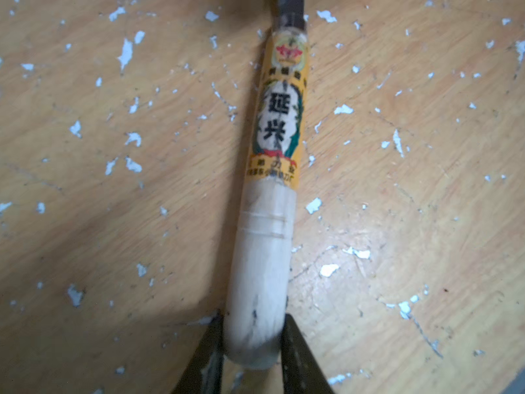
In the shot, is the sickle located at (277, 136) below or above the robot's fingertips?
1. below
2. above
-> 2. above
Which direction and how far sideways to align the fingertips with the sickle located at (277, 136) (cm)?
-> 1.2 cm right
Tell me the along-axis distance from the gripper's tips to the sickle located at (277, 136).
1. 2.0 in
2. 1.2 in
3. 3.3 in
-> 2. 1.2 in
